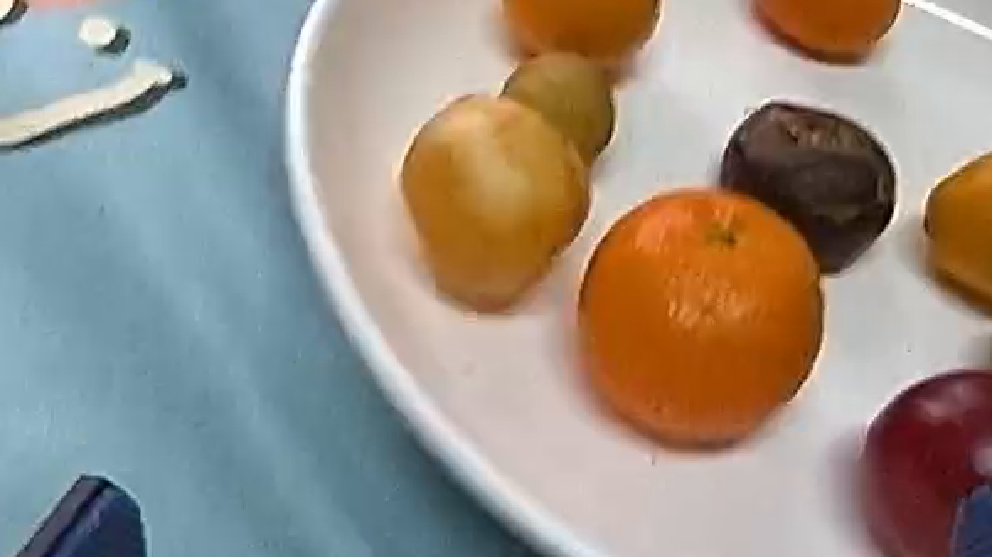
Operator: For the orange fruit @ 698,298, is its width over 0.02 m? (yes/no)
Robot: Yes.
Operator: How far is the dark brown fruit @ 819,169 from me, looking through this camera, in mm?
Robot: Around 228 mm.
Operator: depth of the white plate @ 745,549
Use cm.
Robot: Around 18.0 cm.
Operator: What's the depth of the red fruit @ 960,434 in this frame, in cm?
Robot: 16.5 cm, roughly.
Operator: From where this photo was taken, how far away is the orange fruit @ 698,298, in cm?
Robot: About 17.7 cm.
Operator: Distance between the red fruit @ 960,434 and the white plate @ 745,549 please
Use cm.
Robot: That's roughly 4.5 cm.
